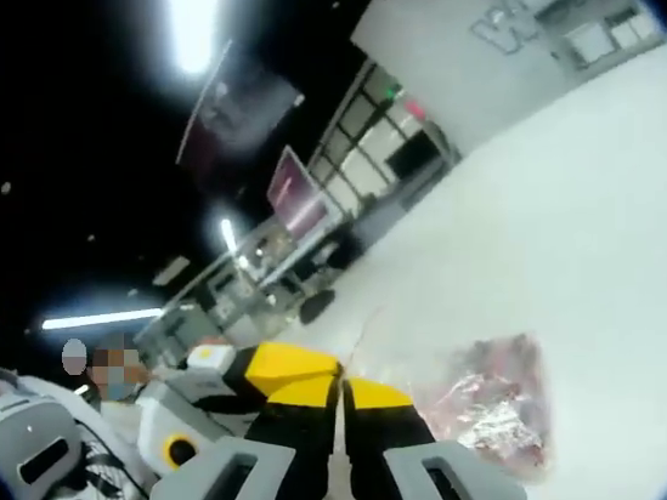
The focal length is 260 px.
How far from the camera would you say the spot at pixel (384, 63) is? Approximately 2.31 m.
I'd like to know the distance between the spot at pixel (447, 141) and the spot at pixel (357, 157). Approximately 2.28 m.
What's the 3D distance the spot at pixel (496, 285) to the spot at pixel (393, 125)? Approximately 3.98 m.
In this picture, how far from the camera is the spot at pixel (374, 55)? Approximately 2.31 m.
What's the range from the camera to the spot at pixel (447, 141)? Approximately 2.41 m.
